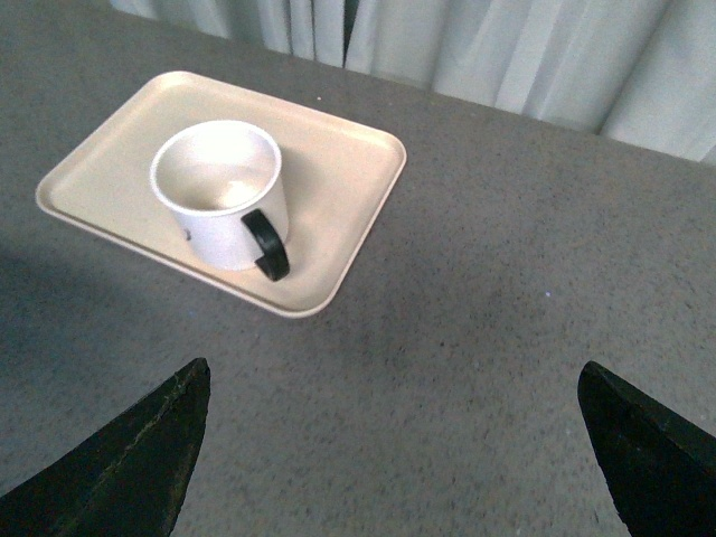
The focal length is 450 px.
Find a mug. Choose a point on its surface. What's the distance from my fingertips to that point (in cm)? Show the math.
Where the fingertips would meet: pixel (393, 373), depth ≈ 10.0 cm
Mug: pixel (215, 172), depth ≈ 37.2 cm
Ahead = object depth - fingertip depth = 37.2 - 10.0 = 27.2 cm
Right of the fingertips ≈ -12.8 cm
Down from the fingertips ≈ -10.7 cm
Straight-line distance = √(ahead² + right² + down²) = √(27.2² + (-12.8)² + (-10.7)²) = 31.9 cm
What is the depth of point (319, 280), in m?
0.370
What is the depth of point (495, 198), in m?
0.424
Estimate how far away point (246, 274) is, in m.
0.373
